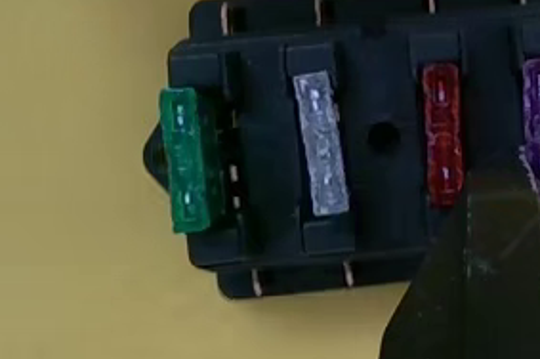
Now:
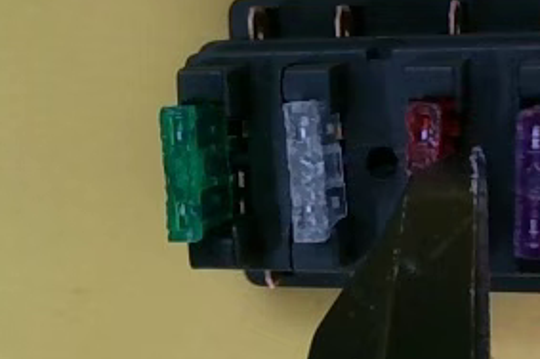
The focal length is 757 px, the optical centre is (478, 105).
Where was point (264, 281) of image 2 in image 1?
[249, 290]
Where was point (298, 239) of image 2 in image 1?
moved
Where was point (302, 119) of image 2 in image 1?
moved
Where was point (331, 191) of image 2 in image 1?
moved
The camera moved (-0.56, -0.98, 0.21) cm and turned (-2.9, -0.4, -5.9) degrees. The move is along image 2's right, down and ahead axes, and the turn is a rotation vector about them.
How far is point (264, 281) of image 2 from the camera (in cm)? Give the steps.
Same point in image 1: (249, 290)
Lens distortion: small
Without the rotation = (249, 290) rotated by (2.9, 0.4, 5.9) degrees = (241, 226)
Parallax in y = 226 - 281 = -55 px
Pixels from centre = 226 - 105 = 121 px
Depth = (focal length * move down - pixels from centre * move ahead) / parallax = (757 * (-0.98) - 121 * 0.21) / (-55) = (-741.86 - 25.41) / (-55) = -767.27 / (-55) = 14.0 cm
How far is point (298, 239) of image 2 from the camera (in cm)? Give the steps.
Same point in image 1: it moved, so can't triangulate
Depth ≈ 11.5 cm
